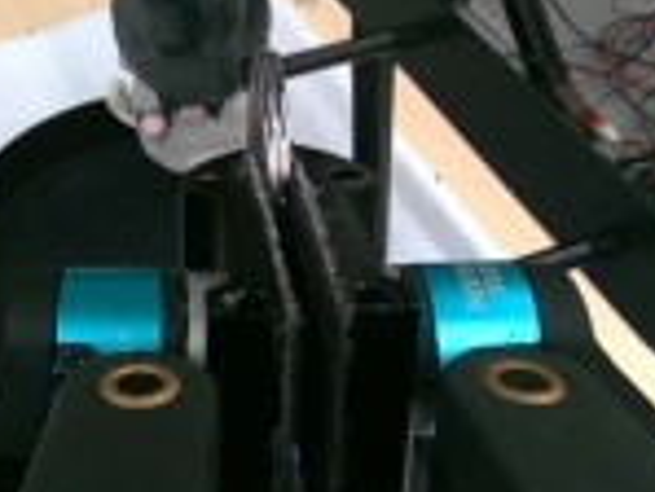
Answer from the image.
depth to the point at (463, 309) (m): 0.09
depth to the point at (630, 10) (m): 1.60
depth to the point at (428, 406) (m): 0.09
